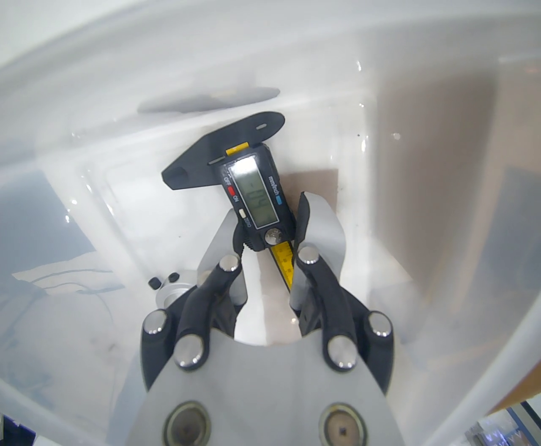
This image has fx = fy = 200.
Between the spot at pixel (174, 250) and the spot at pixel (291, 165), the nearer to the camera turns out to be the spot at pixel (291, 165).
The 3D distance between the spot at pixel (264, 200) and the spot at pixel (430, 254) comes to 8 cm.
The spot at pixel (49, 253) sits 14 cm from the camera.
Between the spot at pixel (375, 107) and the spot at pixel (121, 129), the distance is 14 cm.
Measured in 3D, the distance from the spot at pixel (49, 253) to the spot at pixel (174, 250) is 10 cm.
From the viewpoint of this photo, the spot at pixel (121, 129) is 11 cm away.
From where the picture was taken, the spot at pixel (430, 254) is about 9 cm away.
